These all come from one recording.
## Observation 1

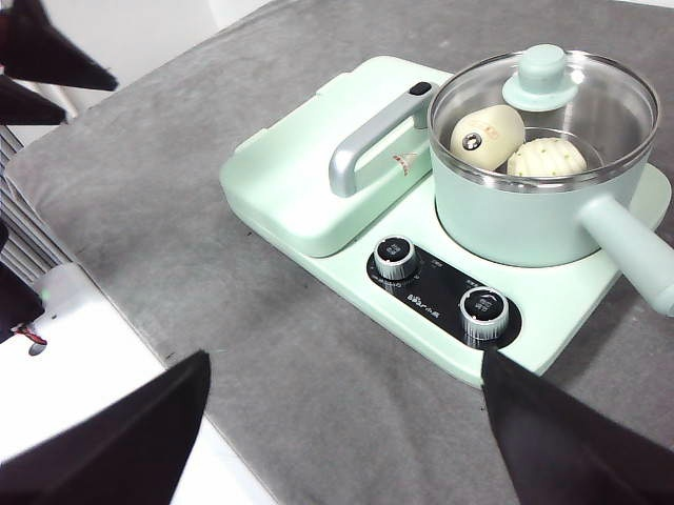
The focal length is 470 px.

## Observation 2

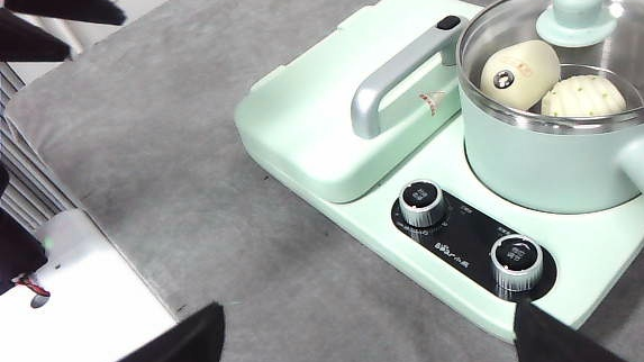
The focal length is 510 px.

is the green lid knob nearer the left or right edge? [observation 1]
Right.
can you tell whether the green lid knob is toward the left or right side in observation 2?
Right.
